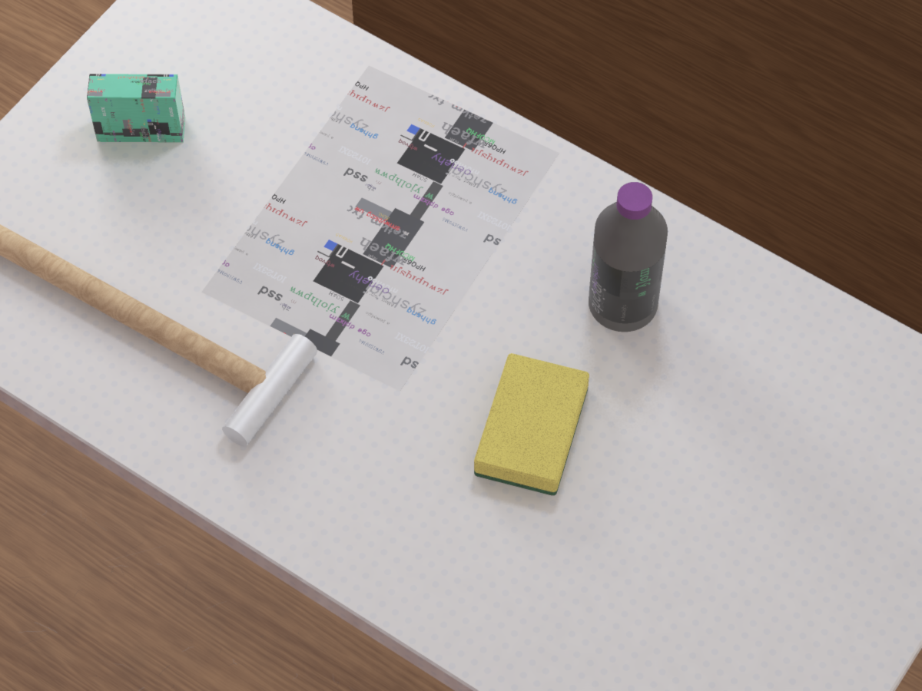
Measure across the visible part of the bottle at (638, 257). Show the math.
Physical span ≈ 6.2 cm
Endpoints: (592, 253), (664, 260)
Apparent span = √((664 - 592)² + (260 - 253)²) = 72 px
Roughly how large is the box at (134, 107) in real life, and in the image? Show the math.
Physical span ≈ 8.7 cm
Endpoints: (89, 107), (183, 107)
Apparent span = 183 - 89 = 94 px
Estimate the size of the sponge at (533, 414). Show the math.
Physical span ≈ 11.8 cm
Endpoints: (512, 485), (549, 362)
Apparent span = √((549 - 512)² + (485 - 362)²) = 128 px
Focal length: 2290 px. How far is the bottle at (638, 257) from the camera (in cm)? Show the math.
Distance from the camera = focal length · physical span / apparent span = 2290 · 6.2 / 72 = 197.2 cm
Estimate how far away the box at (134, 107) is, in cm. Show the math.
Distance from the camera = focal length · physical span / apparent span = 2290 · 8.7 / 94 = 211.9 cm
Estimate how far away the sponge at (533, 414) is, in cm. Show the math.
Distance from the camera = focal length · physical span / apparent span = 2290 · 11.8 / 128 = 211.1 cm
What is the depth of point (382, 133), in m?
2.17
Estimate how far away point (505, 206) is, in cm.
213.2
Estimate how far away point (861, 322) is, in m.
2.07
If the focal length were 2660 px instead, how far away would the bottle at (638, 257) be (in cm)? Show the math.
Distance from the camera = focal length · physical span / apparent span = 2660 · 6.2 / 72 = 229.1 cm
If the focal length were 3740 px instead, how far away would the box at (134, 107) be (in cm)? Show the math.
Distance from the camera = focal length · physical span / apparent span = 3740 · 8.7 / 94 = 346.1 cm
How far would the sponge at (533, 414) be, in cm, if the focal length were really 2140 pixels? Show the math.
Distance from the camera = focal length · physical span / apparent span = 2140 · 11.8 / 128 = 197.3 cm
